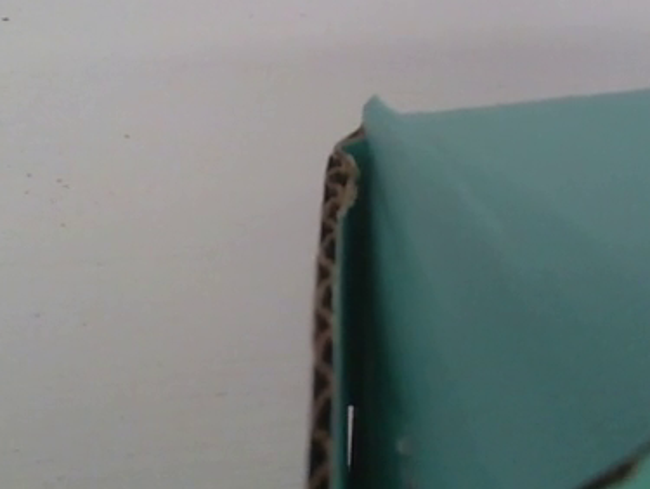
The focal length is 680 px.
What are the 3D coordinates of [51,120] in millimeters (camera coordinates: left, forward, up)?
(94, 236, 42)

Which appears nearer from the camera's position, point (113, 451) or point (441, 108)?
point (113, 451)

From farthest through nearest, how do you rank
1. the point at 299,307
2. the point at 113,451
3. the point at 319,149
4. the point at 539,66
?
the point at 539,66, the point at 319,149, the point at 299,307, the point at 113,451

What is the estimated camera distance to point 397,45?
0.270 m

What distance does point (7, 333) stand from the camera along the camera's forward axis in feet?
0.666

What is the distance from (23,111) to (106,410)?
10.9cm

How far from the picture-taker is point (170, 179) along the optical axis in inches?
9.15

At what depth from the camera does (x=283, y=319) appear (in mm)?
216

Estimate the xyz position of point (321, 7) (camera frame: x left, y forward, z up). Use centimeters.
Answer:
(0.1, 27.3, 9.2)

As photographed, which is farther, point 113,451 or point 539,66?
point 539,66

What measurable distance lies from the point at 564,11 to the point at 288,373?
19.4 centimetres

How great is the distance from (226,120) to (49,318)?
3.59 inches

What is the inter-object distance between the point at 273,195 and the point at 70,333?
8.0cm

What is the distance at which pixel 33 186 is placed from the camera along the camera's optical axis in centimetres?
22.5

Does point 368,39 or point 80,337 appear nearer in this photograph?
point 80,337

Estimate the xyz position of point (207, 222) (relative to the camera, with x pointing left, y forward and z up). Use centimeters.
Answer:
(3.9, 22.7, 0.7)

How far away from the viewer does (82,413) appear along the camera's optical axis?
19.6cm

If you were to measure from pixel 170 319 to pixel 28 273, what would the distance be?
4.7 centimetres

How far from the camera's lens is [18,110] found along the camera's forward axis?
9.30 inches

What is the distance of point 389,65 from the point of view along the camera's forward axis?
0.266 meters

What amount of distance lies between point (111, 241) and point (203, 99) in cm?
6.3

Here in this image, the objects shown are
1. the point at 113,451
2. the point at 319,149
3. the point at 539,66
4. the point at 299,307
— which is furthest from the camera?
the point at 539,66

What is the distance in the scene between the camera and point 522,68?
274 mm
